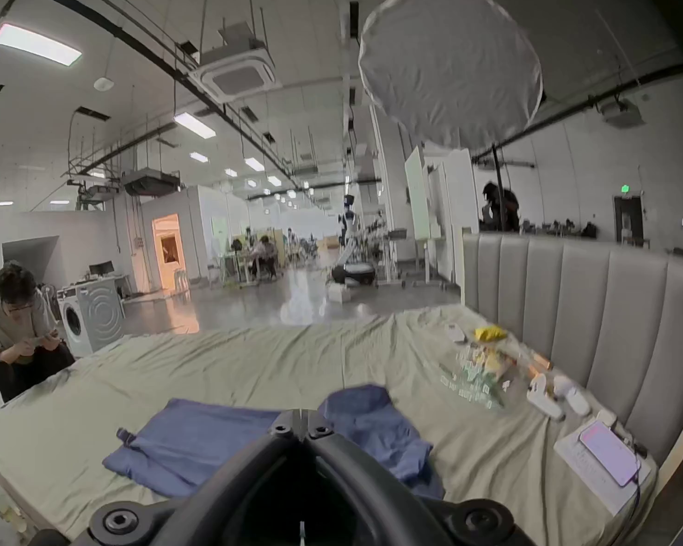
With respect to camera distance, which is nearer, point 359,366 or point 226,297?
point 359,366

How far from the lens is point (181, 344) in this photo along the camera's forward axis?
1033 mm

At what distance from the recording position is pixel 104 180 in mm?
4968

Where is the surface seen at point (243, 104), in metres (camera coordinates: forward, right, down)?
(6.091, -2.536, -4.838)

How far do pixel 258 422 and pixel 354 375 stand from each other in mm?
300

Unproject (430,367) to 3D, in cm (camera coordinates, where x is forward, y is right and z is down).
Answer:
(69.7, 26.2, 26.1)

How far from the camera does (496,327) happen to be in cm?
81.1

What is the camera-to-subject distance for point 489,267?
93.5 cm

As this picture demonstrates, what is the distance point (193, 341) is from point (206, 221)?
678.5 cm

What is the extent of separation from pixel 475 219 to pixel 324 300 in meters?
2.196

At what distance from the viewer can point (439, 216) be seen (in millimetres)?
3929

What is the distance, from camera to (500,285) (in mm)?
864

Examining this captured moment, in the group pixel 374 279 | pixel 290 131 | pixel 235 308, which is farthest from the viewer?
pixel 290 131

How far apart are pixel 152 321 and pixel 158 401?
12.436 feet

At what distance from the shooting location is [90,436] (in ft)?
1.169

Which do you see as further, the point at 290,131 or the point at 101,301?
the point at 290,131

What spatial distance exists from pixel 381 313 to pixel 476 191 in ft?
5.380

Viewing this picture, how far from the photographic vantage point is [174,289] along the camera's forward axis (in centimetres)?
612.9

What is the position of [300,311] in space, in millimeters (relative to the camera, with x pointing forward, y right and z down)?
(3212, -503, 476)

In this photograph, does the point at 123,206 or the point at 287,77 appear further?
the point at 123,206

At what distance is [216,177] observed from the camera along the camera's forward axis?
23.957ft

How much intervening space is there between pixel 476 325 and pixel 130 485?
3.760ft

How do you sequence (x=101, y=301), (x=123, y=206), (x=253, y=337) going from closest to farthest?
(x=253, y=337)
(x=101, y=301)
(x=123, y=206)
